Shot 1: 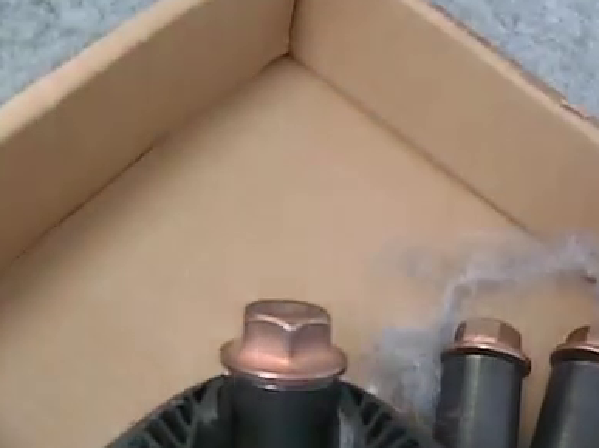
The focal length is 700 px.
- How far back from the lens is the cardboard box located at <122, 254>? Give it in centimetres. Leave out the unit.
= 17.0
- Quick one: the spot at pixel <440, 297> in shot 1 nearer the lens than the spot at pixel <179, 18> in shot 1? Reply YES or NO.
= NO
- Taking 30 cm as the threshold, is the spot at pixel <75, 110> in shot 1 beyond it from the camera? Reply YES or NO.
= NO
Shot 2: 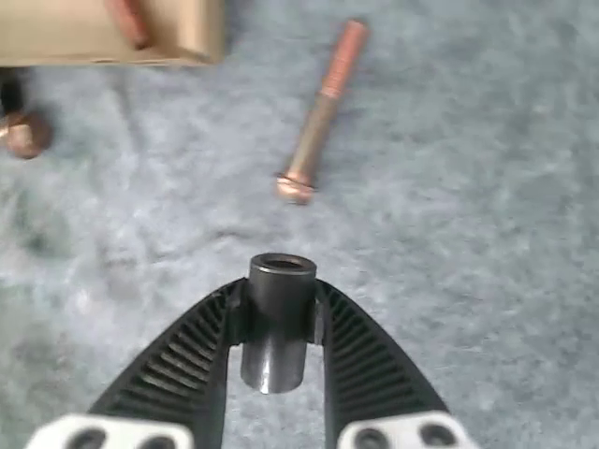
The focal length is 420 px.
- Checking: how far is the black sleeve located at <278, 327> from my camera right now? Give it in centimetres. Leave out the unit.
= 11.5
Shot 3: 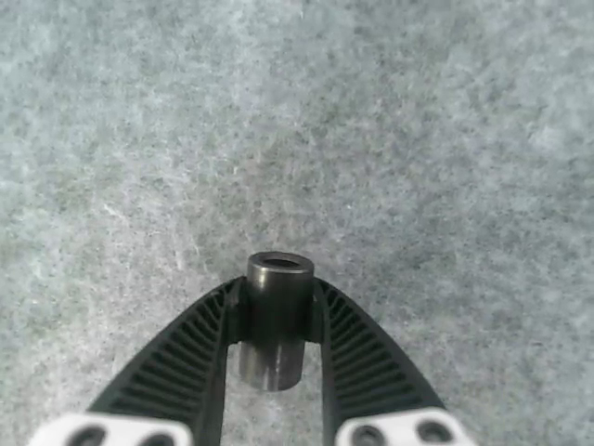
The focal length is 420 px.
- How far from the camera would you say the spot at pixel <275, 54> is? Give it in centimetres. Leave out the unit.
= 14.3
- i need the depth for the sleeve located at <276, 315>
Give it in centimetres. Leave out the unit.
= 11.4
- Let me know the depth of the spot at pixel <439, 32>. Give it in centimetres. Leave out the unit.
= 13.5
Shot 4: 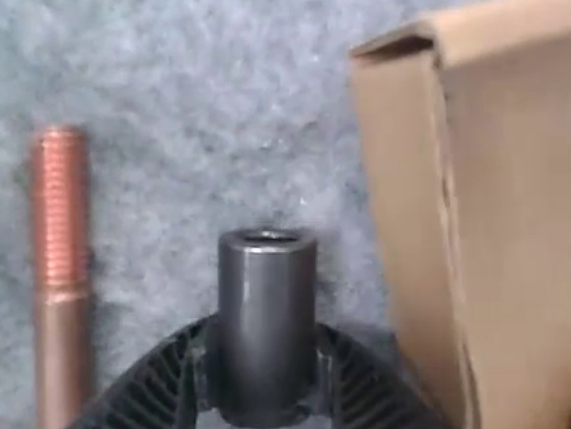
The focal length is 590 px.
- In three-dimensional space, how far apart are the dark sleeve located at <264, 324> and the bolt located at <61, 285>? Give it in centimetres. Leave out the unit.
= 4.9
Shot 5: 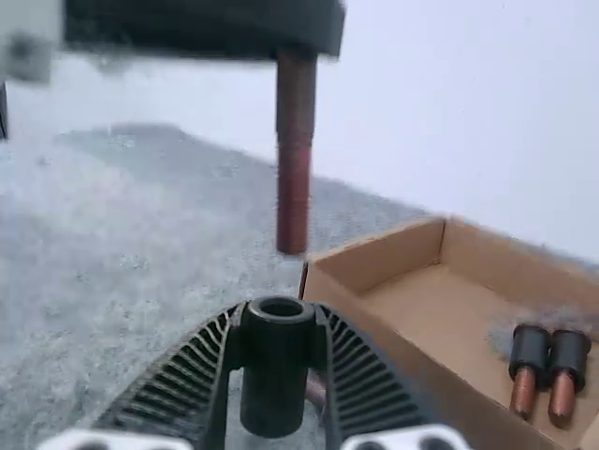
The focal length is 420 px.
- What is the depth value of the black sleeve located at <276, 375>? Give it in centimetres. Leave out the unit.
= 11.7
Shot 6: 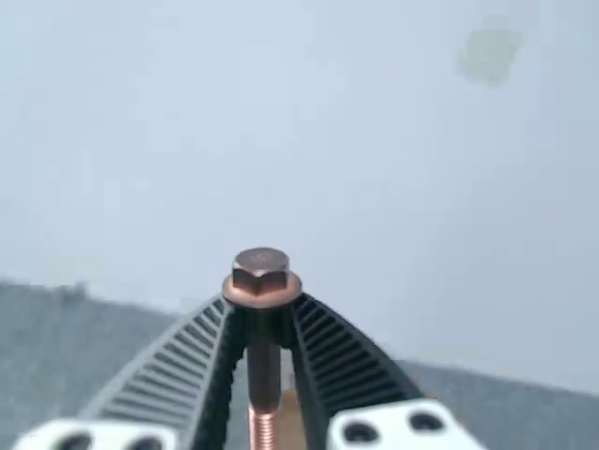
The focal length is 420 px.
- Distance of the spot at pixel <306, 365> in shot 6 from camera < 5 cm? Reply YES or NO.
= NO
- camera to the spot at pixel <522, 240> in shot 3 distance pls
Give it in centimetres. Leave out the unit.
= 13.1
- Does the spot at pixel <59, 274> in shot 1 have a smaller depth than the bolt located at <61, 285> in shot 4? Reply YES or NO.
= NO
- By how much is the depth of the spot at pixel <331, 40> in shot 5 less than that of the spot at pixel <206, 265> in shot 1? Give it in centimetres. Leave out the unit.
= 8.4
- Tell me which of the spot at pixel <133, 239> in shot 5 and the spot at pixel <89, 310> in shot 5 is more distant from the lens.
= spot at pixel <133, 239> in shot 5
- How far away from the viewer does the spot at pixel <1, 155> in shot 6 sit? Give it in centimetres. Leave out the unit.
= 42.8
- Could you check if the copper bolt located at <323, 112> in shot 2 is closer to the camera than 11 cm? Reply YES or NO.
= NO
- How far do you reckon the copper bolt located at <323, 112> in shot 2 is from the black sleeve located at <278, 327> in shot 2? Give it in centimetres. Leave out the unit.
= 9.9
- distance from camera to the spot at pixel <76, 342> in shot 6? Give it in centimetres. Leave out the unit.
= 35.4
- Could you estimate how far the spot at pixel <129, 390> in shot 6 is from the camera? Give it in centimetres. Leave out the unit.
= 8.2
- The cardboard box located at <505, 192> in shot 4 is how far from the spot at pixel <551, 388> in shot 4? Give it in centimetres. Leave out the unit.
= 5.7
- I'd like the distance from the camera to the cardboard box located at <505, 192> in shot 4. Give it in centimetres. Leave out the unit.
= 14.9
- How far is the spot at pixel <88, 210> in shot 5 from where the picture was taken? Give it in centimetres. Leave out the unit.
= 38.6
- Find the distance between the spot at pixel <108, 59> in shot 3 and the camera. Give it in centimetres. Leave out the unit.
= 15.3
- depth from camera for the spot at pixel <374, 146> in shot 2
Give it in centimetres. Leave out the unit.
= 18.0
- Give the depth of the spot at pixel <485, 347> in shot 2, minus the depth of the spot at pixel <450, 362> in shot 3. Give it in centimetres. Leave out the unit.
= 6.0
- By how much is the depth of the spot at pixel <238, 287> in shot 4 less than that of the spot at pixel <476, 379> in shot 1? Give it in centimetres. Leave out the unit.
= 4.0
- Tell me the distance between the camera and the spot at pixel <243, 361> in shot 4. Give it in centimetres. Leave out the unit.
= 11.4
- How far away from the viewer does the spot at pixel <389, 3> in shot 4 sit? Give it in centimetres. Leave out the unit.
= 14.4
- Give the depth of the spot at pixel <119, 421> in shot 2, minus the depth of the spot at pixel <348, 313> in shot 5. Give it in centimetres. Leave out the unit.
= -15.5
